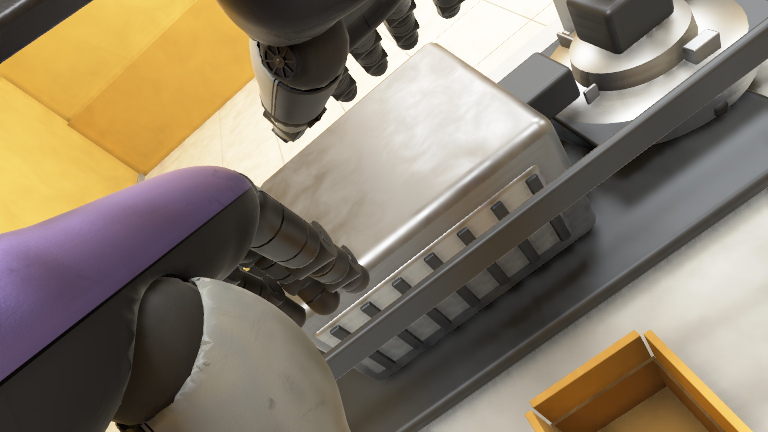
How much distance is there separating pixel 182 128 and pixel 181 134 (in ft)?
0.245

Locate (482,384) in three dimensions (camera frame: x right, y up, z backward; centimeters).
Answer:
(13.9, -23.8, -63.9)

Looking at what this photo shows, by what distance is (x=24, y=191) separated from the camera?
11.856 ft

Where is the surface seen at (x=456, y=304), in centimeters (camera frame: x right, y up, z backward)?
(10.3, -12.5, -64.1)

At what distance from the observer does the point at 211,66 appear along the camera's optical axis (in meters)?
4.771

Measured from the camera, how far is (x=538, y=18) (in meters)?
2.564

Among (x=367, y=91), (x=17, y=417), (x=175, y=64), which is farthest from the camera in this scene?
(x=175, y=64)

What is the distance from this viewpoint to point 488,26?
2818mm

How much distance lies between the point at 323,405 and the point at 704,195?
640mm

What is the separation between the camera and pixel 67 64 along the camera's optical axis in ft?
14.500

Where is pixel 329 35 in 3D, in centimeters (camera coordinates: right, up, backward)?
(-2.3, 7.5, -18.8)

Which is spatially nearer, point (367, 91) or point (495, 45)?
point (495, 45)

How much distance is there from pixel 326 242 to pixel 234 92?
5.172m

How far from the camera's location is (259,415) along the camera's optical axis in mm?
122

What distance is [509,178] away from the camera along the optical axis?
21.25 inches

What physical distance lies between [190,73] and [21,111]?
5.059ft

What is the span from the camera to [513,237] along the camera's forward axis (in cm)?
47.3

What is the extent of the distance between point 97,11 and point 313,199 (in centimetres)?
479.1

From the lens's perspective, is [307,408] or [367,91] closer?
[307,408]

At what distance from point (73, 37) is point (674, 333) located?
5.343 m

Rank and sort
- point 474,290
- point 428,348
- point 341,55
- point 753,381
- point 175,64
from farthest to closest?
point 175,64
point 428,348
point 474,290
point 753,381
point 341,55

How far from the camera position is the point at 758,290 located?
1.732 ft

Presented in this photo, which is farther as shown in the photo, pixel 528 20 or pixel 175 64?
pixel 175 64
